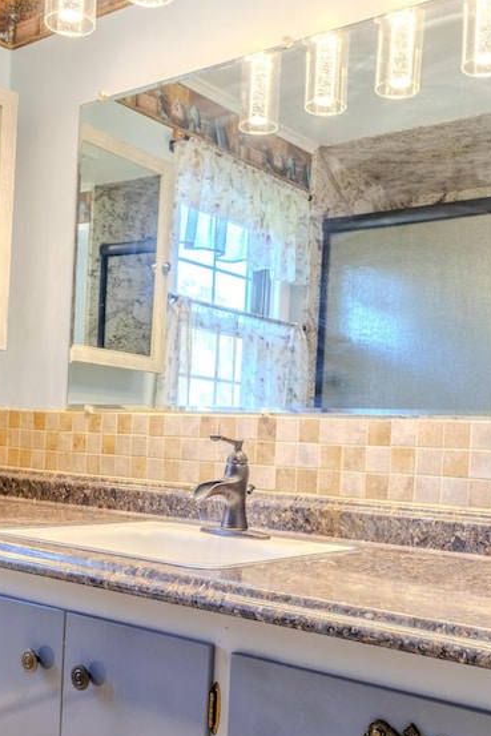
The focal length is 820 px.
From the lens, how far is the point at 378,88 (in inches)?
68.2

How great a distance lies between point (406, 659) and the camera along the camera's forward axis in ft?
2.88

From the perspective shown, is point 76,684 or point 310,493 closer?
point 76,684

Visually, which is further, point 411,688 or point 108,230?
point 108,230

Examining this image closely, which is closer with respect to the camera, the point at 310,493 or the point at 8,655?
the point at 8,655

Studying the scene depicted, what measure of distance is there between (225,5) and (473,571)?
4.66ft

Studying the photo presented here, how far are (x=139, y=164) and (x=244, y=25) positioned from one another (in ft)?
1.31

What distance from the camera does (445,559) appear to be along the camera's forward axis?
1.40m

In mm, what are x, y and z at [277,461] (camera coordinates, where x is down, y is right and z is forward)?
(203, 68, 1767)

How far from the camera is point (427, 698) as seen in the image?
86cm

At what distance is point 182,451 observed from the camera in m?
1.91

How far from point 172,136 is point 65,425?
77 cm

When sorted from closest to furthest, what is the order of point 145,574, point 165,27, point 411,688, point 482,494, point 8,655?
1. point 411,688
2. point 145,574
3. point 8,655
4. point 482,494
5. point 165,27

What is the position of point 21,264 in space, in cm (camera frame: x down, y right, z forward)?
(-29, -63, 233)

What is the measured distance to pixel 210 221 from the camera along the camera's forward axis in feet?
6.42

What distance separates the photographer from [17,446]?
2.26 meters

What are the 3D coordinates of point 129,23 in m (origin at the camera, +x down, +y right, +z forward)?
(-0.87, -0.30, 2.18)

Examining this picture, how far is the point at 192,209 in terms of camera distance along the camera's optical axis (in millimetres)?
1990

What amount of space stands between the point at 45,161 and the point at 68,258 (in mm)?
301

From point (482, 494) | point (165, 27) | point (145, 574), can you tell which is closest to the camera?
point (145, 574)

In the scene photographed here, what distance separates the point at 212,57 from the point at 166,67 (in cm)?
14

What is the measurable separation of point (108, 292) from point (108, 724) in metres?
1.22

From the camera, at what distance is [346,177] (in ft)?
5.72
